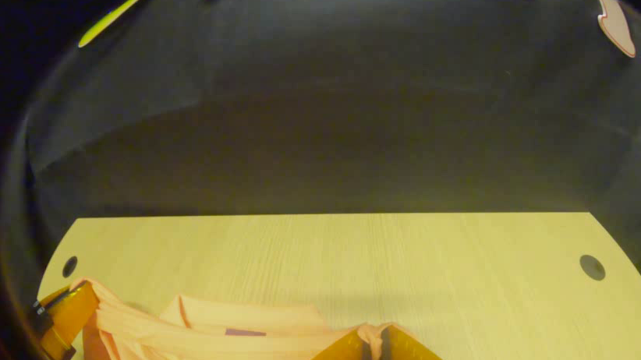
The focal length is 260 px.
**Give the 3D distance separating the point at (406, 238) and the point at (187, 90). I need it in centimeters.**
32.0 cm.

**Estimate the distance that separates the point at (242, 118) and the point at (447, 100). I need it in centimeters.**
21.1 cm.

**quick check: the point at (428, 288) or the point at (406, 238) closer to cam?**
The point at (428, 288).

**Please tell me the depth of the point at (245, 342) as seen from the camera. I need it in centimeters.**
15.6 cm.

